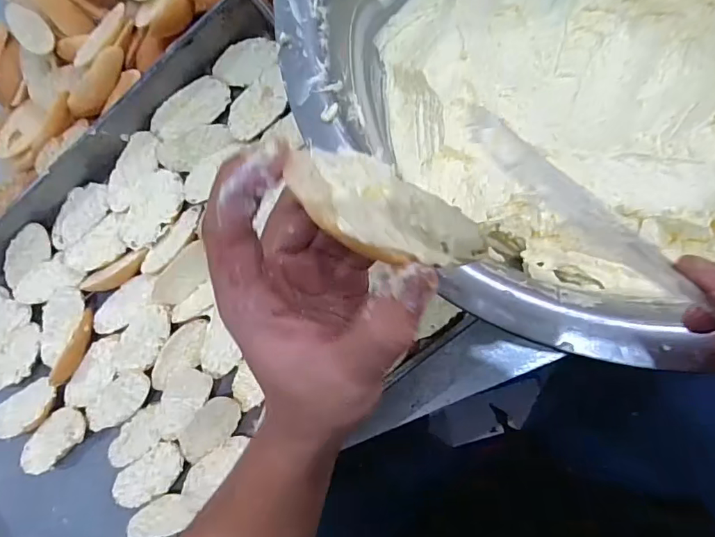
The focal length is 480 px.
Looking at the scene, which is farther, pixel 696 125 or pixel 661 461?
pixel 661 461

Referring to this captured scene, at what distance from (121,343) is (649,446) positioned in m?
0.50

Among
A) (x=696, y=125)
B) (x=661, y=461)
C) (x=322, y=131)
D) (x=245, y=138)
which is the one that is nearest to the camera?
(x=322, y=131)

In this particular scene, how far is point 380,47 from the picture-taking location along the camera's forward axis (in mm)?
413

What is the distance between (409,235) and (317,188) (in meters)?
0.04

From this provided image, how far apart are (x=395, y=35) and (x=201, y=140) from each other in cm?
21.0

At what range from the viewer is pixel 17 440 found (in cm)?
51.6

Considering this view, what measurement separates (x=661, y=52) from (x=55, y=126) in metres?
0.57

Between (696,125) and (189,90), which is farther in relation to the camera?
(189,90)

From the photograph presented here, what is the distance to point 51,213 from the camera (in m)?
0.51

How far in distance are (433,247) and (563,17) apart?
0.36 metres

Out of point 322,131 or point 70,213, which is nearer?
point 322,131

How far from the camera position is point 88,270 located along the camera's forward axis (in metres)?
0.51

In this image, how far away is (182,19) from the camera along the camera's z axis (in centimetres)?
47.1

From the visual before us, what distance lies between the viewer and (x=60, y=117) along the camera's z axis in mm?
501

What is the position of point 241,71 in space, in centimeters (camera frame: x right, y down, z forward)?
(-11.5, -19.5, 47.7)

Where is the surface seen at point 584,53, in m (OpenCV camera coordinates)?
(0.191, -0.181, 0.399)

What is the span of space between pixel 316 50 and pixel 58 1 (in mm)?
330

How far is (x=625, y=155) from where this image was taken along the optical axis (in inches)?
13.09

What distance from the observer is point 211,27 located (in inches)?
17.57

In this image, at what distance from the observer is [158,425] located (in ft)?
1.58

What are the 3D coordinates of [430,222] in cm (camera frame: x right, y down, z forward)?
(2.7, -1.7, 17.3)

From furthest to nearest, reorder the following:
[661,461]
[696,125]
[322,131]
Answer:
[661,461]
[696,125]
[322,131]
